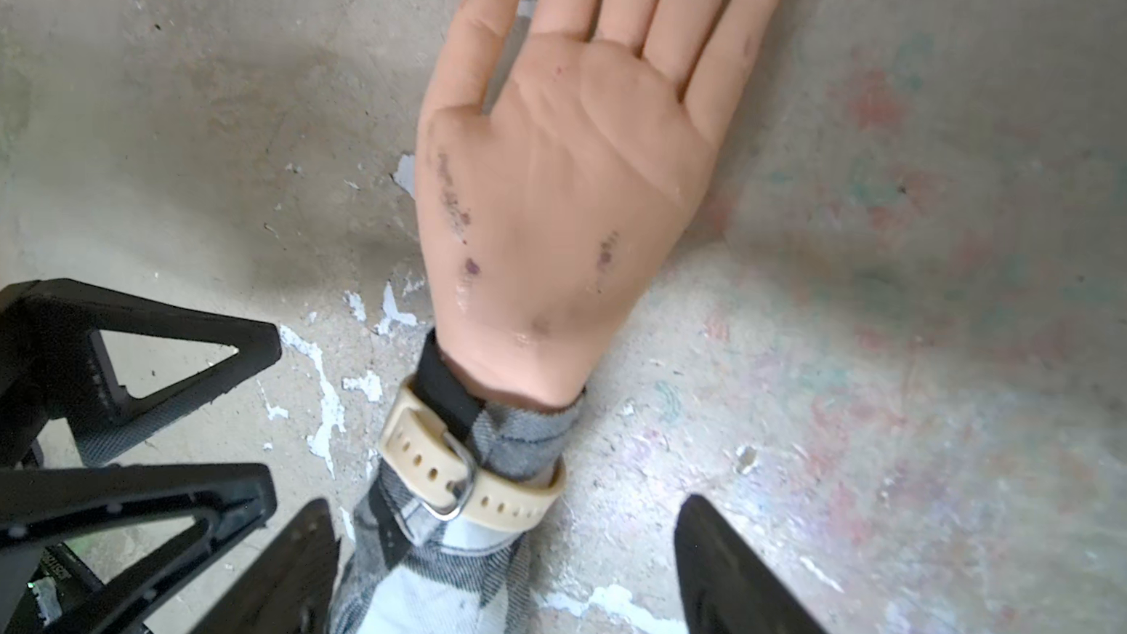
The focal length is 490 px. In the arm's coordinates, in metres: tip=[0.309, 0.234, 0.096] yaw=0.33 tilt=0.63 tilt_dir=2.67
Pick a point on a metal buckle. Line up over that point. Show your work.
Metal buckle: at (458, 449)
Going straight down, the gripper lands at: (616, 393)
Error right in the image ≈ -0.030 m
Error up in the image ≈ -0.004 m
Image right, in the arm's axes = (cos(yaw), sin(yaw)) = (cos(0.33), sin(0.33)) = (0.946, 0.324)
Image up, in the arm's axes = (-sin(yaw), cos(yaw)) = (-0.324, 0.946)
Move = error right × image right + error up × image up = -0.030 × (0.946, 0.324) + (-0.004) × (-0.324, 0.946) = (-0.027, -0.014) m
Target = tip + move = (0.309, 0.234) + (-0.027, -0.014) = (0.282, 0.220) m
Length of the move = √((-0.027)² + (-0.014)²) = 0.030 m
Lined up before moving (within 0.02 m)? 0.030 ≥ 0.02, so no
